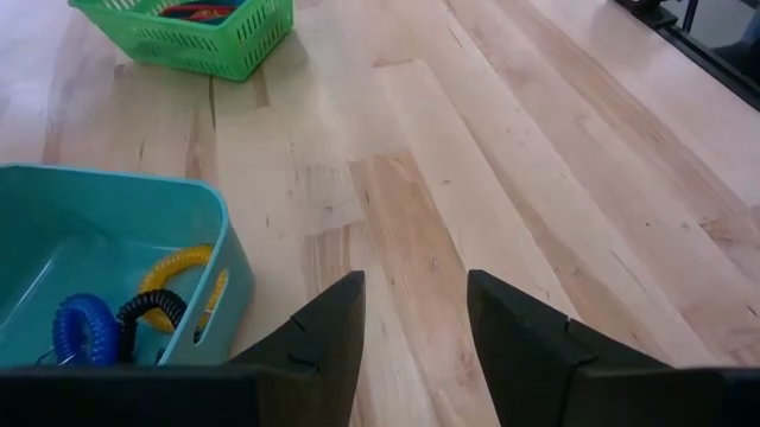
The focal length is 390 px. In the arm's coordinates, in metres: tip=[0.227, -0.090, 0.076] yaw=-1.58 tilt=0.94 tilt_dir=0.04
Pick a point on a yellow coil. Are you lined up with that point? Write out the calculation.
Yellow coil: pixel (194, 255)
Spot straight below the gripper: (418, 361)
Error right in the image ≈ -0.124 m
Error up in the image ≈ 0.057 m
Image right, in the arm's axes = (cos(yaw), sin(yaw)) = (cos(-1.58), sin(-1.58)) = (-0.009, -1.000)
Image up, in the arm's axes = (-sin(yaw), cos(yaw)) = (1.000, -0.009)
Move = error right * image right + error up * image up = -0.124 * (-0.009, -1.000) + 0.057 * (1.000, -0.009) = (0.058, 0.123) m
Goal = tip + move = (0.227, -0.090) + (0.058, 0.123) = (0.285, 0.033) m
Length of the move = sqrt(0.058^2 + 0.123^2) = 0.136 m
Lined up (within 0.02 m)? 0.136 >= 0.02, so no
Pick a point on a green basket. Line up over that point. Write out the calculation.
Green basket: pixel (222, 49)
Spot straight below the gripper: (418, 361)
Error right in the image ≈ -0.133 m
Error up in the image ≈ 0.217 m
Image right, in the arm's axes = (cos(yaw), sin(yaw)) = (cos(-1.58), sin(-1.58)) = (-0.009, -1.000)
Image up, in the arm's axes = (-sin(yaw), cos(yaw)) = (1.000, -0.009)
Move = error right * image right + error up * image up = -0.133 * (-0.009, -1.000) + 0.217 * (1.000, -0.009) = (0.218, 0.131) m
Goal = tip + move = (0.227, -0.090) + (0.218, 0.131) = (0.445, 0.041) m
Length of the move = sqrt(0.218^2 + 0.131^2) = 0.254 m
Lined up before the move (within 0.02 m)? 0.254 >= 0.02, so no
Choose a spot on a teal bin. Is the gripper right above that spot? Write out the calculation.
Teal bin: pixel (93, 224)
Spot straight below the gripper: (418, 361)
Error right in the image ≈ -0.187 m
Error up in the image ≈ 0.076 m
Image right, in the arm's axes = (cos(yaw), sin(yaw)) = (cos(-1.58), sin(-1.58)) = (-0.009, -1.000)
Image up, in the arm's axes = (-sin(yaw), cos(yaw)) = (1.000, -0.009)
Move = error right * image right + error up * image up = -0.187 * (-0.009, -1.000) + 0.076 * (1.000, -0.009) = (0.078, 0.186) m
Goal = tip + move = (0.227, -0.090) + (0.078, 0.186) = (0.305, 0.096) m
Length of the move = sqrt(0.078^2 + 0.186^2) = 0.202 m
Lined up (within 0.02 m)? 0.202 >= 0.02, so no
